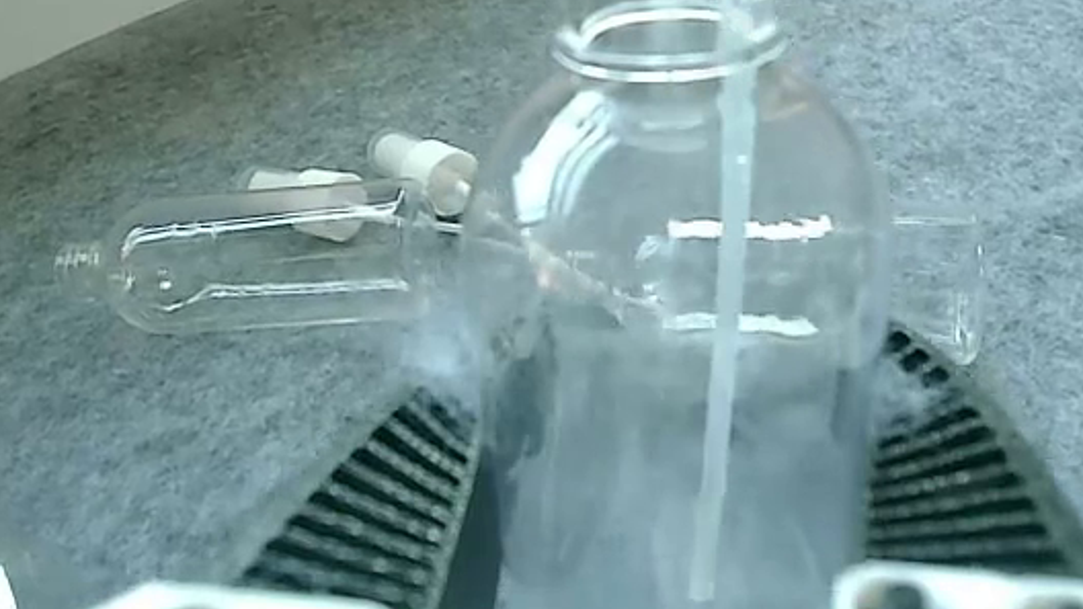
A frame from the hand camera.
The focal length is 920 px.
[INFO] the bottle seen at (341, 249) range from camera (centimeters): 30.2
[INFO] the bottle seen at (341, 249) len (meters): 0.134
